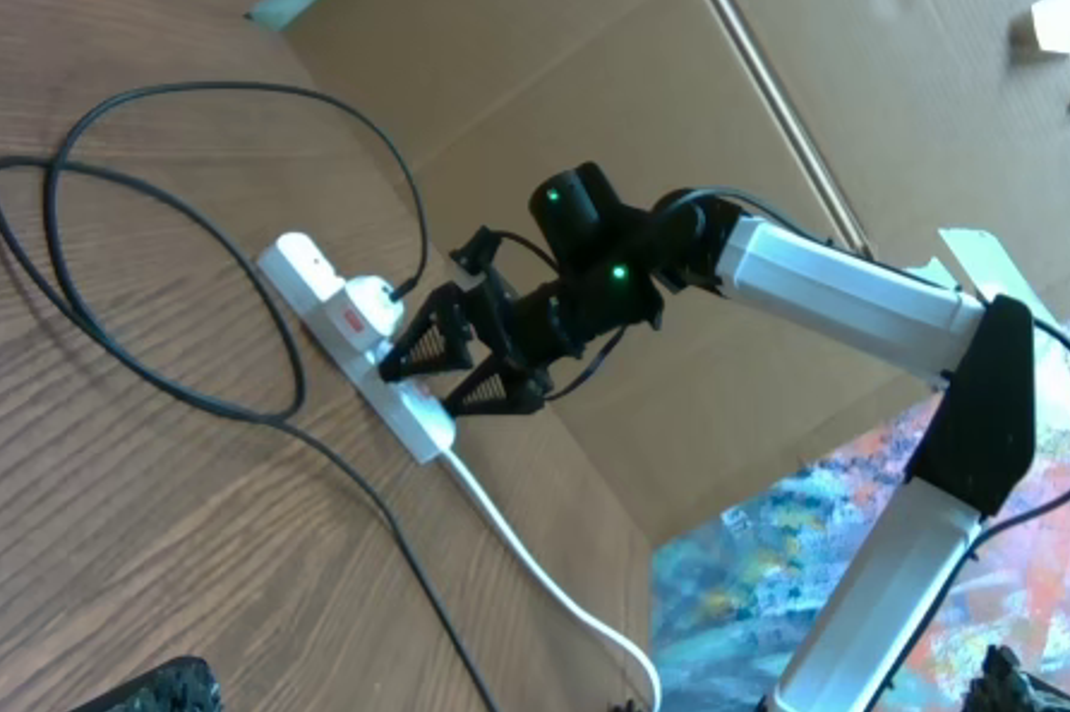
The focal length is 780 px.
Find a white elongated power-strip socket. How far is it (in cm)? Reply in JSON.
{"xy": [346, 308], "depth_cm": 57.6}
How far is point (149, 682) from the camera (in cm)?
8.2
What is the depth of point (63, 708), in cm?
29.0
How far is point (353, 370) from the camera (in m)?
0.606
